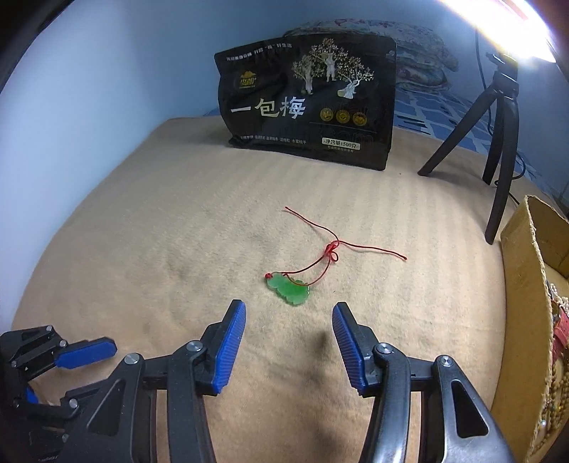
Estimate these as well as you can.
- How much farther from the camera is the spot at column 124, row 152 than the spot at column 150, row 181? (Unit: inches) Digits only.
= 3.6
- Estimate the camera's range to the spot at column 193, row 155. (Unit: inches) Digits only.
= 12.2
- Camera-to-spot at column 308, row 430 range? (Unit: inches) Digits only.
= 3.6
- Which of these is closer to the viewer: the spot at column 415, row 375 or the spot at column 302, row 383?
= spot at column 415, row 375
- Q: distance between the spot at column 150, row 181 and the spot at column 415, row 375? (Unit: inches) Digits only.
= 14.8
- Is the spot at column 176, row 108 at less than 30 inches from the camera? Reply YES or NO.
= YES
